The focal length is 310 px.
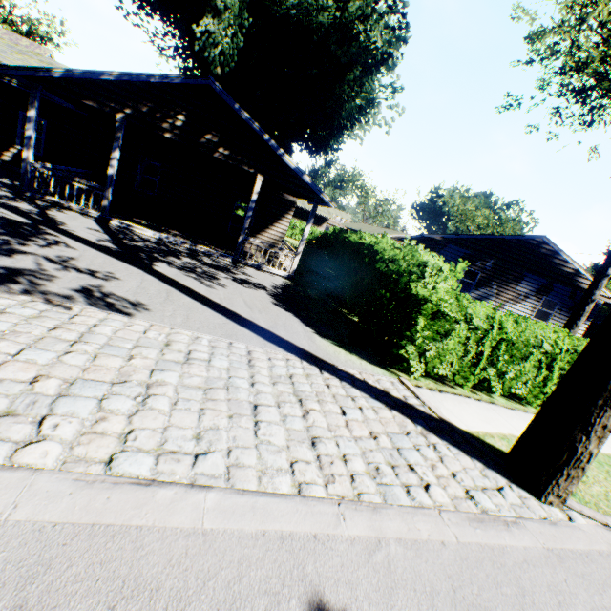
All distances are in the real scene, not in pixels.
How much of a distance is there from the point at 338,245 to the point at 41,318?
21.1 meters

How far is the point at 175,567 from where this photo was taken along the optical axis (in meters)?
2.18

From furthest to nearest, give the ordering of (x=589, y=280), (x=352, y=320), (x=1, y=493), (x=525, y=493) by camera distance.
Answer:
(x=589, y=280) > (x=352, y=320) > (x=525, y=493) > (x=1, y=493)

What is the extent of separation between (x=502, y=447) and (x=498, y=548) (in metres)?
2.61

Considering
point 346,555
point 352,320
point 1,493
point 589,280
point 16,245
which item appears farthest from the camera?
point 589,280

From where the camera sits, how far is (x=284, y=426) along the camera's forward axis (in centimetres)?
399

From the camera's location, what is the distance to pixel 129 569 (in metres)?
2.08

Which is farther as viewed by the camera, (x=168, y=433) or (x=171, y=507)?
(x=168, y=433)

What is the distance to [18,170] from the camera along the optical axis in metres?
14.2

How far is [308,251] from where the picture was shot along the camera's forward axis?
30.6m

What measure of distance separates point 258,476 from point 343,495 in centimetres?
96

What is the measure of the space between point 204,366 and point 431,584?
3646mm

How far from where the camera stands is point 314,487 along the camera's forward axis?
3.28 metres

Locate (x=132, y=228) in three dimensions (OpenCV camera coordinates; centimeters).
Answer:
(-650, -288, 1146)

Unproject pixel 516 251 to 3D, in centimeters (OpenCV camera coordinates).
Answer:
(1309, -335, 1900)

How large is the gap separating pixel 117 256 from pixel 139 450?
22.5 ft

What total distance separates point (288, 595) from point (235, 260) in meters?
11.6

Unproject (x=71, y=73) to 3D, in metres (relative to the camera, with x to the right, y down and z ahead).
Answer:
(-7.24, -7.18, 9.44)

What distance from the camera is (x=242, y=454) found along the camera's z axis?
3318 mm

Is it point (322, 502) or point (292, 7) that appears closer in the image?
point (322, 502)

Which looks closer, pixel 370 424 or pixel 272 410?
pixel 272 410

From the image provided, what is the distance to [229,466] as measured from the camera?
3.13 m

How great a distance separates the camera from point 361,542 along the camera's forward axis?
2869 millimetres
